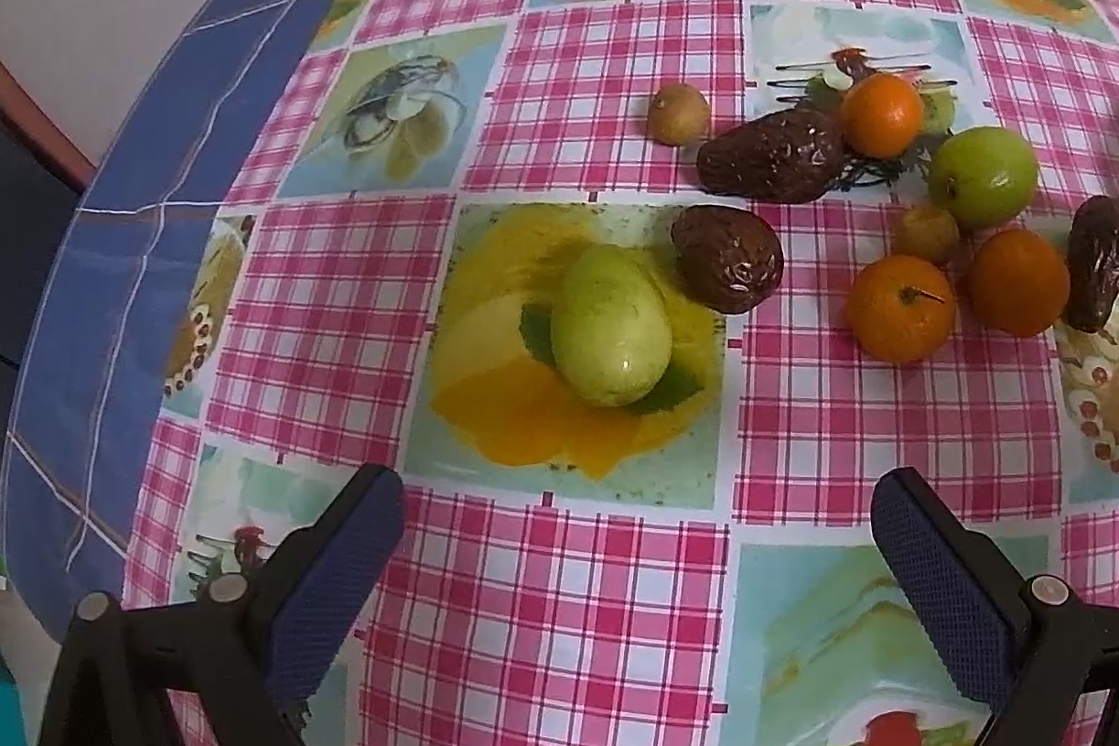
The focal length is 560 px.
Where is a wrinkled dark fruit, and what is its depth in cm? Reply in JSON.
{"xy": [727, 251], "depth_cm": 18.0}
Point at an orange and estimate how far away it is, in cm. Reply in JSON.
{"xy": [900, 300], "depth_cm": 16.1}
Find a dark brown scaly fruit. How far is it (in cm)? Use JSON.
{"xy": [1099, 247], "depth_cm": 16.0}
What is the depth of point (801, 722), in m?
0.134
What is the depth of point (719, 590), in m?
0.158
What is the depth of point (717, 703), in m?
0.142
